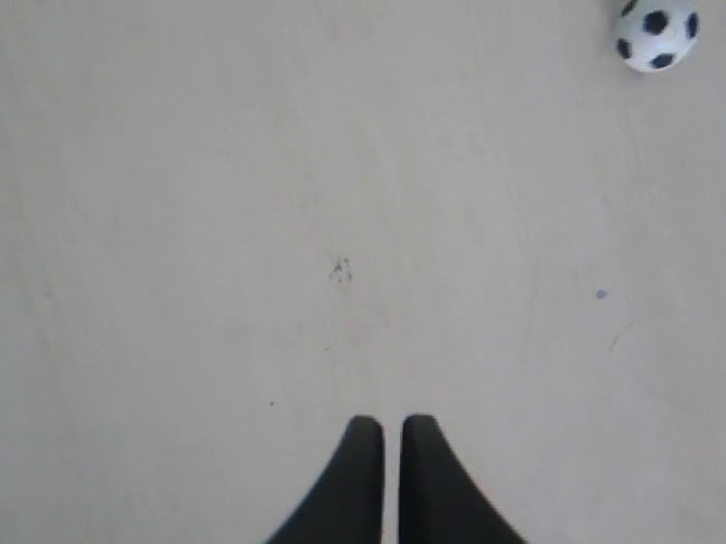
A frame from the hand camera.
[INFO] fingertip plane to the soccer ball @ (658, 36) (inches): 9
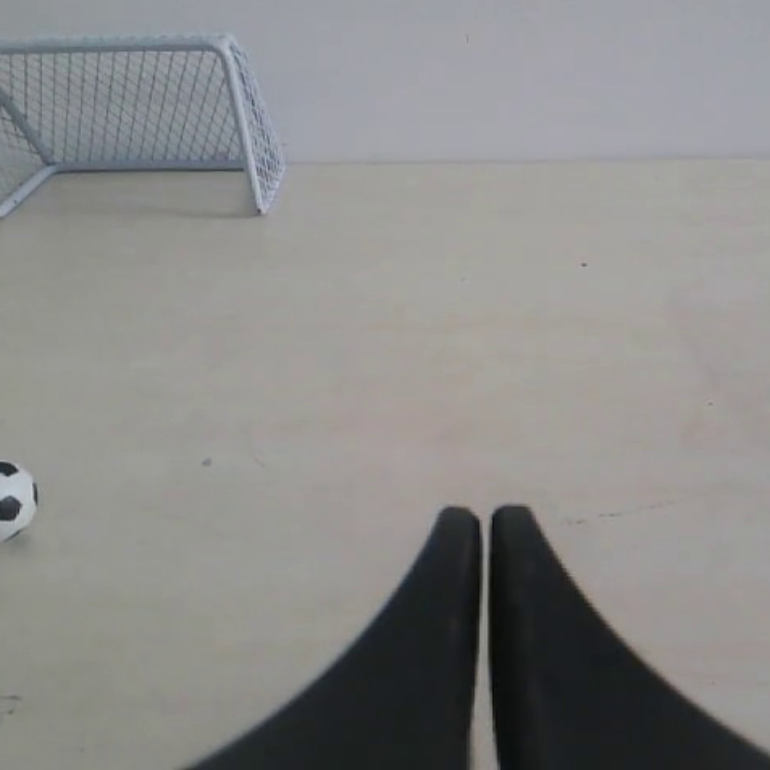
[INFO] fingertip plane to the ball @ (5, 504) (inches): 7
